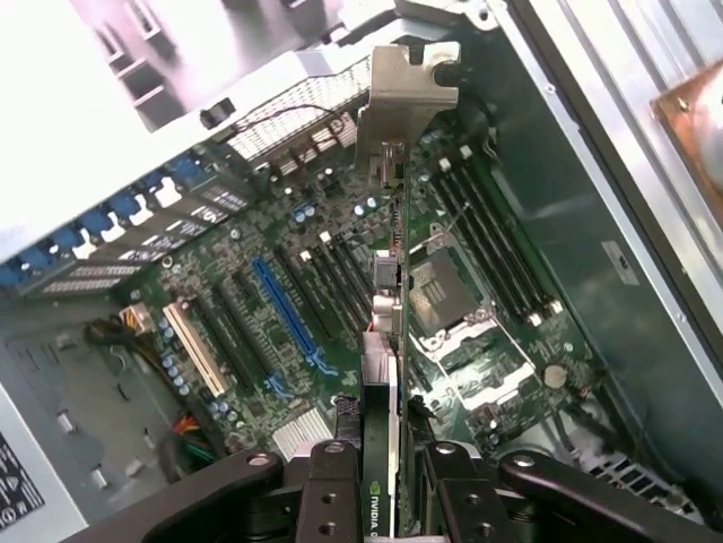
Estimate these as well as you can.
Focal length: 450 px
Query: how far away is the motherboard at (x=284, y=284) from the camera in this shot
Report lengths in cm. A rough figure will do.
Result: Looks like 38 cm.
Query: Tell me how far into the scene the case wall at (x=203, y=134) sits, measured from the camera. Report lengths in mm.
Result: It's 228 mm away.
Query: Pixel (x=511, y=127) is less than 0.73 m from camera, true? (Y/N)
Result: Y
